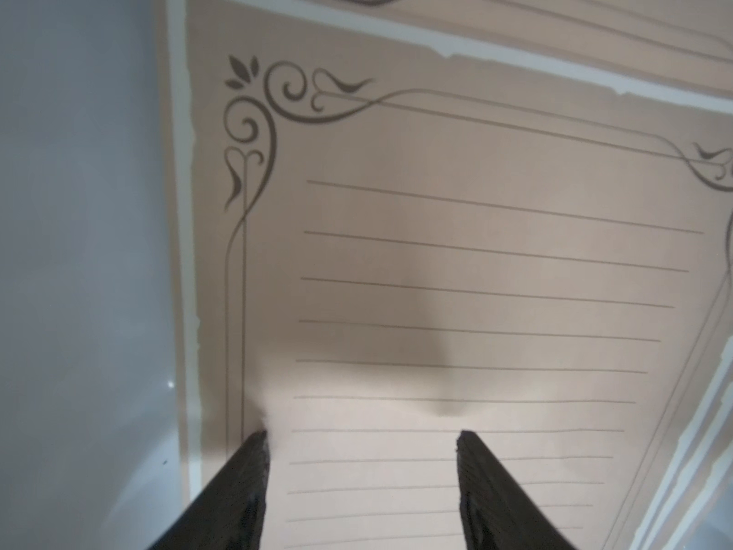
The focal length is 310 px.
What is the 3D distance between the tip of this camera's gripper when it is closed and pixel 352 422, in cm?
0.9

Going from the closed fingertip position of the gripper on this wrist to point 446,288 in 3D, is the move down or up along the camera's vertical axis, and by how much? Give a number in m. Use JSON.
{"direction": "up", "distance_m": 0.046}

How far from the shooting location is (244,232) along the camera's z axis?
0.080 m

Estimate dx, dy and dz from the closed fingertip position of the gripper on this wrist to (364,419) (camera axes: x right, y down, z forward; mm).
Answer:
(1, -5, 8)

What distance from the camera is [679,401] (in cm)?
11.8

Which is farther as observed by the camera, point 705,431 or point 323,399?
point 705,431

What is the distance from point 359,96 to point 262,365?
75 millimetres

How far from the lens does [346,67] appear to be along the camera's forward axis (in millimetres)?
73

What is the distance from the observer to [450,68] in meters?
0.075

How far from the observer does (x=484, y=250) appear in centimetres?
9.1

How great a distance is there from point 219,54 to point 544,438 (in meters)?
0.151

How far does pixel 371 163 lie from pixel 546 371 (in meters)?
0.088

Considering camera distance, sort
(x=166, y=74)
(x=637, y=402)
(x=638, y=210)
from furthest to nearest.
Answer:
1. (x=637, y=402)
2. (x=638, y=210)
3. (x=166, y=74)

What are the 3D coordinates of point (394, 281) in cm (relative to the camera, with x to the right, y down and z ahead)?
(0.8, 0.2, 9.0)

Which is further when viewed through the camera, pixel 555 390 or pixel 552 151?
pixel 555 390

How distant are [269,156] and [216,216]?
2.0cm

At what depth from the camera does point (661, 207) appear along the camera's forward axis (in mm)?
94

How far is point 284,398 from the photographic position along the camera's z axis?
0.097 metres

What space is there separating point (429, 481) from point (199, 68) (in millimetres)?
139

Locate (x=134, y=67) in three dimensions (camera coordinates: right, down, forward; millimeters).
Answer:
(-51, -42, 66)

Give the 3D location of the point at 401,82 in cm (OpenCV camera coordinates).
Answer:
(0.8, -4.4, 7.5)

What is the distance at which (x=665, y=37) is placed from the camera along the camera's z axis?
7.9 cm

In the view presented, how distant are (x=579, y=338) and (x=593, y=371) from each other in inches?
0.58

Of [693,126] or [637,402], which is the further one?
[637,402]

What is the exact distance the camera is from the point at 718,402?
4.71 inches

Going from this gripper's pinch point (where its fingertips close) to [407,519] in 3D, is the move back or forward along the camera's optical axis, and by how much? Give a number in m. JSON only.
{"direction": "forward", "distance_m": 0.025}

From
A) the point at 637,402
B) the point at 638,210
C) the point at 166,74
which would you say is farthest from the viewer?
the point at 637,402
